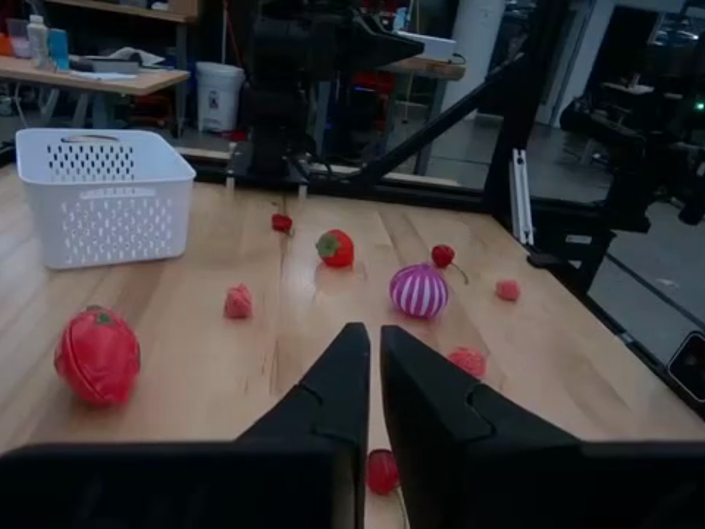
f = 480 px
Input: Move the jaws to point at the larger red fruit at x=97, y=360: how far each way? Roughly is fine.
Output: 15 centimetres to the left and 9 centimetres down
